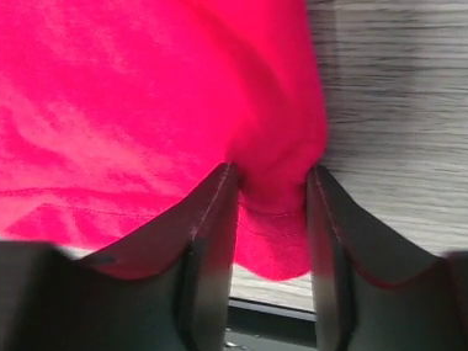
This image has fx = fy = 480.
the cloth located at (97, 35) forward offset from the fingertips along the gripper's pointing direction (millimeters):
30
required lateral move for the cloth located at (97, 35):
left
